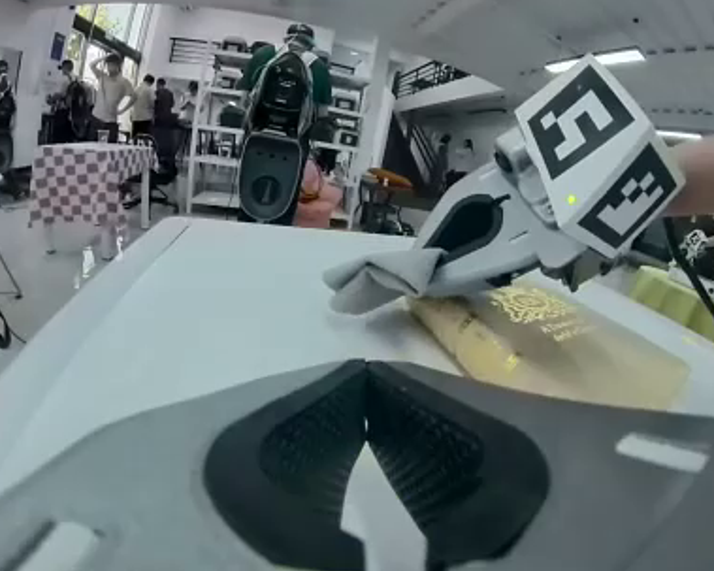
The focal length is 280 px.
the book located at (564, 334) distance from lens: 21 centimeters
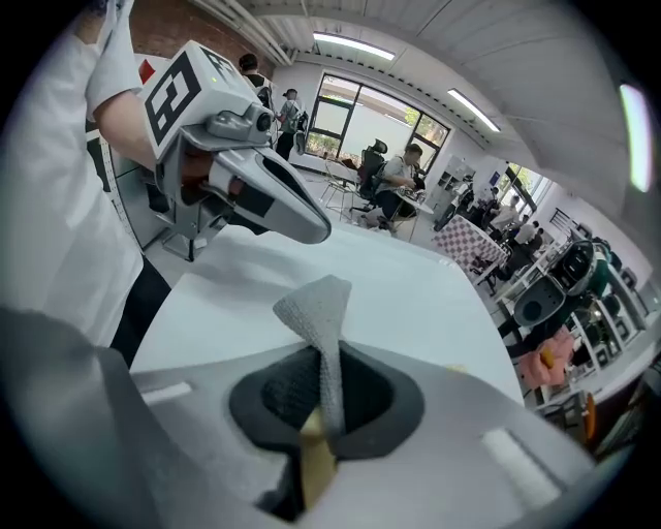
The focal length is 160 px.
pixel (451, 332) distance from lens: 23 centimeters
